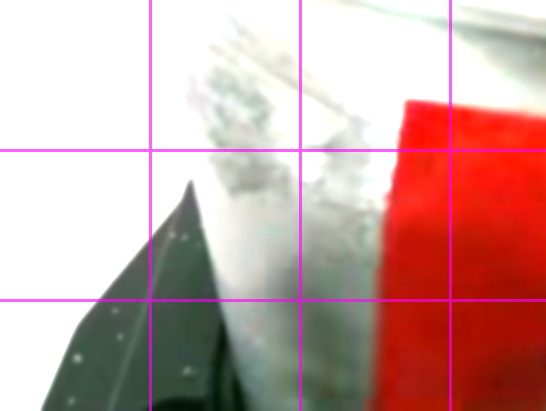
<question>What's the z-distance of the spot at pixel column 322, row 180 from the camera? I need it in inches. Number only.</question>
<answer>2</answer>
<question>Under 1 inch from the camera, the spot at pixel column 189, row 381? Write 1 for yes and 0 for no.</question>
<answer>0</answer>
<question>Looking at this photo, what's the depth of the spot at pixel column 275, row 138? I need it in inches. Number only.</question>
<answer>2</answer>
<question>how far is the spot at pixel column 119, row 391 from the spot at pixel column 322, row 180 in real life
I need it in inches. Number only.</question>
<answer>1</answer>
